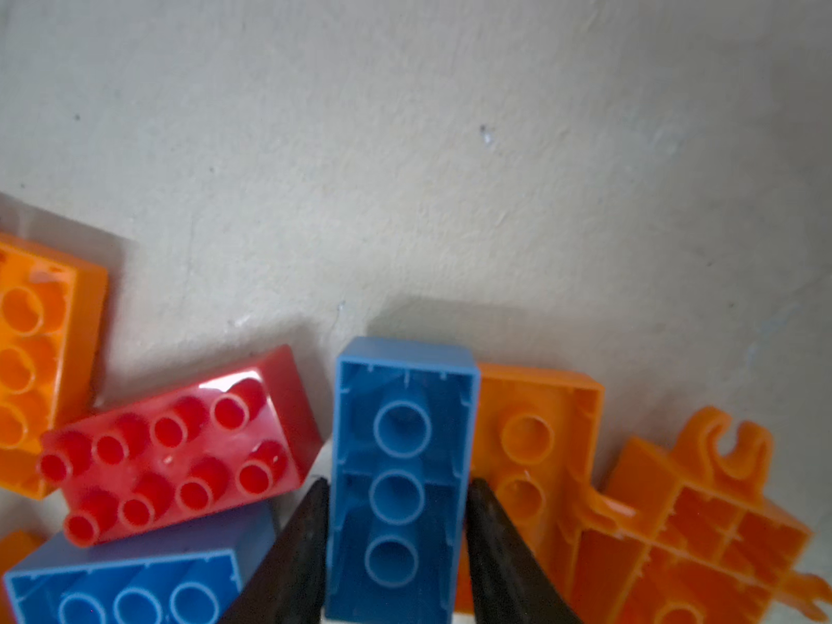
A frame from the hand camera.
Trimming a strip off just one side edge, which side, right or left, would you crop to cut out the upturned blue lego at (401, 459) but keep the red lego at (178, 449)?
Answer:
Right
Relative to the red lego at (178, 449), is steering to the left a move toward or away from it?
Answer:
Toward
